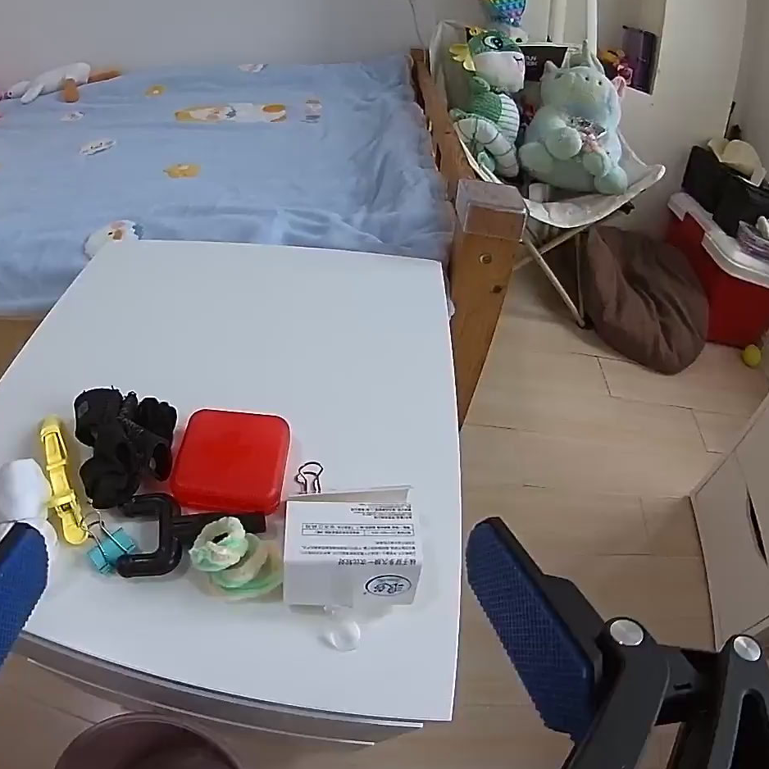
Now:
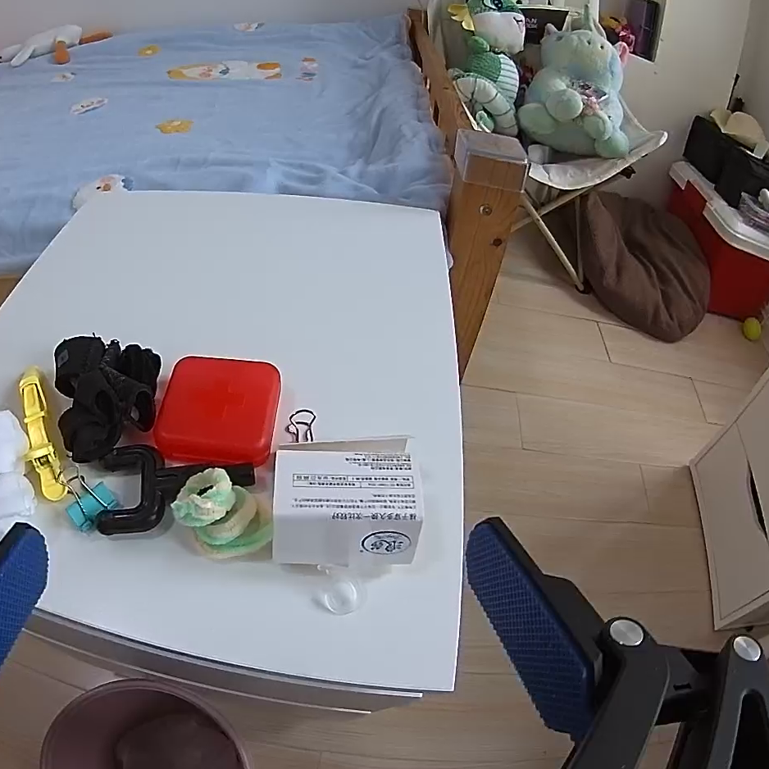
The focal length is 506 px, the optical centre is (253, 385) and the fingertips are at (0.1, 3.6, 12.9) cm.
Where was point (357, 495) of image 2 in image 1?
[361, 543]
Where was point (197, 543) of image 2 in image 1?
[212, 586]
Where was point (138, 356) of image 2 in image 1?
[155, 408]
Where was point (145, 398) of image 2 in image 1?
[162, 449]
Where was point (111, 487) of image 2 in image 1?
[130, 532]
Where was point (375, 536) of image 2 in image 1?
[378, 580]
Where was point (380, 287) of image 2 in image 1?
[383, 340]
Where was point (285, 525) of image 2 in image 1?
[294, 569]
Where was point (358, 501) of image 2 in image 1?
[362, 548]
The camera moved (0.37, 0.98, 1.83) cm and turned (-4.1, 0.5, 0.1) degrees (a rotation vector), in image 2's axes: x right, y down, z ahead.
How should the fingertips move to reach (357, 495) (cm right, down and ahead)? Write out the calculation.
In image 1: (361, 543)
Lens distortion: small
Without the rotation = (361, 543) rotated by (4.1, -0.5, -0.1) degrees = (355, 504)
Shift in y = 504 − 495 = 9 px, too small to triangulate
Depth by eye ≈ 20.6 cm
Right of the camera ≈ 4.4 cm
Down from the camera ≈ 4.6 cm
Offset = (right, down, depth) − fingertips = (4.4, 4.6, 20.6) − (0.1, 3.6, 12.9) = (4.3, 1.0, 7.7) cm
Between the fingers? no
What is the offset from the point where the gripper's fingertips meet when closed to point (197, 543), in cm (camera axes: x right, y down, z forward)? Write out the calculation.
In image 1: (212, 586)
Lens distortion: small
Without the rotation = (212, 586) rotated by (4.1, -0.5, -0.1) degrees = (209, 545)
Shift in x = 209 − 197 = 12 px
Pixels from centre = 209 − 253 = -44 px
Depth = (focal length × move right − pixels from centre × move ahead) ÷ shift = (506 × 0.37 − (-44) × 1.83) ÷ 12 = (187.22 − (-80.52)) ÷ 12 = 267.74 ÷ 12 = 22.3 cm
Right of the camera ≈ -2.5 cm
Down from the camera ≈ 7.3 cm
Offset = (right, down, depth) − fingertips = (-2.5, 7.3, 22.3) − (0.1, 3.6, 12.9) = (-2.6, 3.7, 9.4) cm
Between the fingers? no
